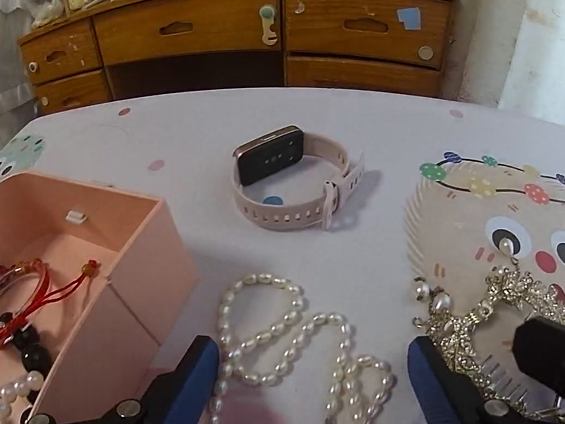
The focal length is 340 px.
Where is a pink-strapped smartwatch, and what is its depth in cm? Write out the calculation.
Position in the image: (278, 149)
Endpoints: (234, 159), (344, 202)
Apparent size = √((344 - 234)² + (202 - 159)²) = 118 px
Physical size ≈ 6.2 cm
Depth = focal length × physical size / apparent size = 340 × 6.2 / 118 = 17.9 cm
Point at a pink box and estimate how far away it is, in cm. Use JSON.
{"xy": [105, 334], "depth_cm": 9.1}
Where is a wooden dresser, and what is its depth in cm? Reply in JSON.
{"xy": [351, 28], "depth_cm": 57.8}
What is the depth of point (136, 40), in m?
0.62
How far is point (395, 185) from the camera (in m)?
0.19
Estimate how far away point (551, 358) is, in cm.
7.9
